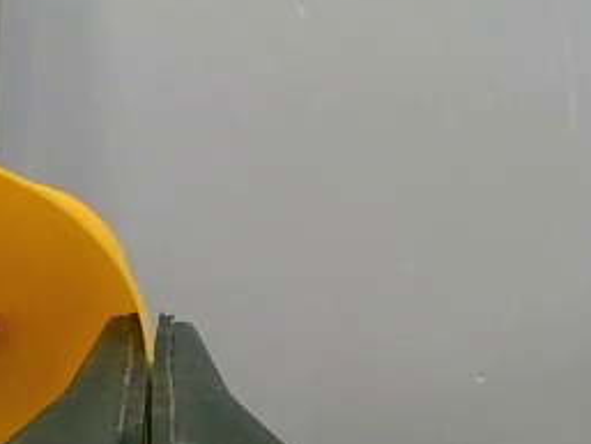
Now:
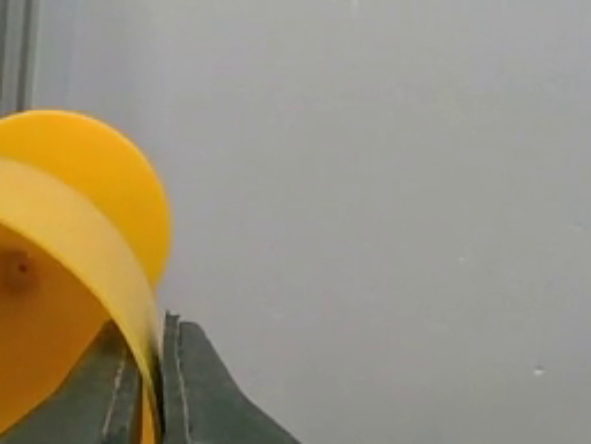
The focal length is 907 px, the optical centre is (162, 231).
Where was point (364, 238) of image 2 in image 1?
[315, 245]
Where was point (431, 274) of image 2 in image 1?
[379, 283]
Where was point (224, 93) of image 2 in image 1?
[178, 99]
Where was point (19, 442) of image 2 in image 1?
on the gripper
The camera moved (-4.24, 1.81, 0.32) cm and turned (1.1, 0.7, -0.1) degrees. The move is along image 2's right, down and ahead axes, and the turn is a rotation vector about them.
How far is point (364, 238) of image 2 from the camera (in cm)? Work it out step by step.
Match in image 1: (315, 245)
Lens distortion: small
Without the rotation = (315, 245) rotated by (-1.1, -0.7, 0.1) degrees = (304, 263)
Disparity in x = 304 - 364 = -60 px
Pixels from centre = 304 - 162 = 142 px
Depth = (focal length × move right - pixels from centre × move ahead) / disparity = (907 × (-4.24) - 142 × 0.32) / (-60) = (-3845.68 - 45.44) / (-60) = -3891.12 / (-60) = 64.9 cm
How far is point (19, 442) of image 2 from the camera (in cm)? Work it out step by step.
Match in image 1: it moves with the camera, so can't triangulate
Depth by eye ≈ 9.2 cm
